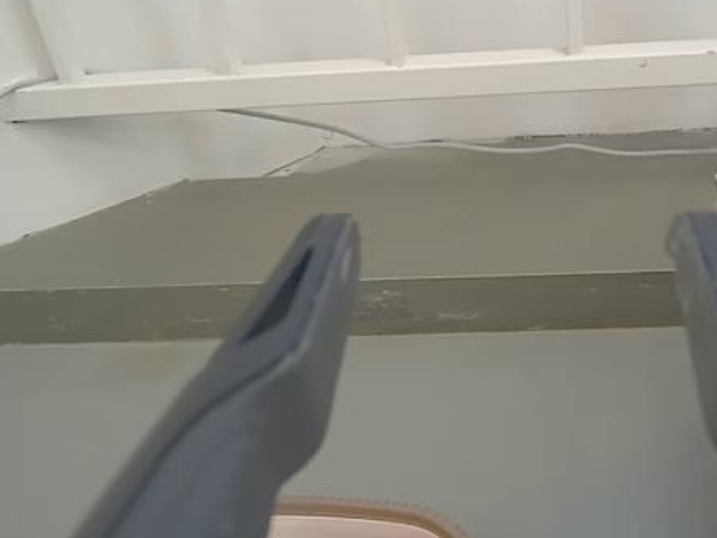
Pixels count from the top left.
Out of pixel <314, 361> and pixel <349, 121>, the one further from the camera is pixel <349, 121>.
Relative to the camera, pixel <591, 437> sits at a depth of 28 in.
Along the depth axis, pixel <57, 338> lies beyond pixel <645, 391> by 10 in.
From where the picture was taken, pixel <482, 133> is about 44 in away.
The distance between the lens and pixel <318, 162> is 45 in.
